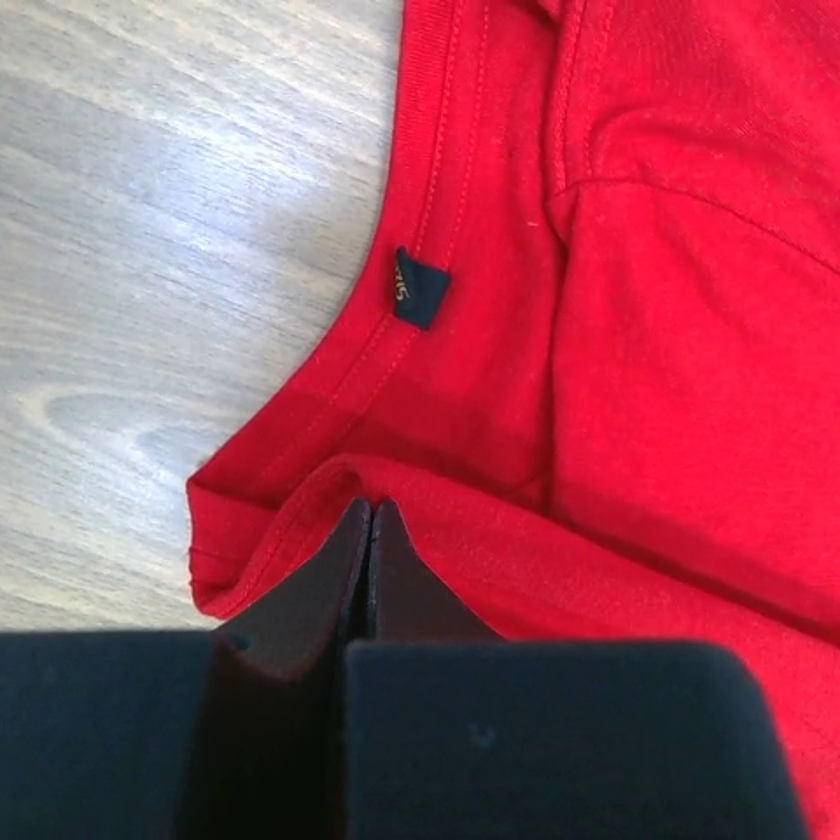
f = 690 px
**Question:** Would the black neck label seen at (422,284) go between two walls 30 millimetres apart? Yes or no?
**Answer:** Yes.

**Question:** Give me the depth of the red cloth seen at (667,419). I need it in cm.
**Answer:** 20.3 centimetres.

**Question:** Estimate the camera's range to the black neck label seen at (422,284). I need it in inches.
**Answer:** 7.2 inches.

